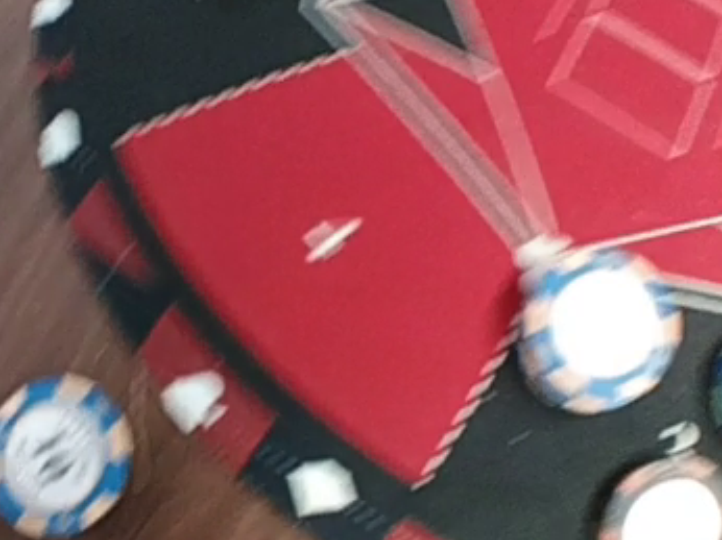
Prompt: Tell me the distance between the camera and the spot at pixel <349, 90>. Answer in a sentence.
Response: From where the picture was taken, the spot at pixel <349, 90> is about 0.212 m away.

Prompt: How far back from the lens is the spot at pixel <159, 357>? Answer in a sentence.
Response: The distance from the camera to the spot at pixel <159, 357> is 0.185 m.

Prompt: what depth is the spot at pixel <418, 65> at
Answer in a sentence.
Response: From the lens, the spot at pixel <418, 65> is about 0.215 m away.

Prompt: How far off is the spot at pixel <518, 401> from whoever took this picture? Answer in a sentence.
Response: The photo places the spot at pixel <518, 401> at a depth of 0.184 m.

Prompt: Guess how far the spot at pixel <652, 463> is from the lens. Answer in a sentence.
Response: The camera is separated from the spot at pixel <652, 463> by 0.174 m.

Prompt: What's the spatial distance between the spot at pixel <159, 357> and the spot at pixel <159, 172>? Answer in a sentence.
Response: The spot at pixel <159, 357> and the spot at pixel <159, 172> are 0.056 m apart.

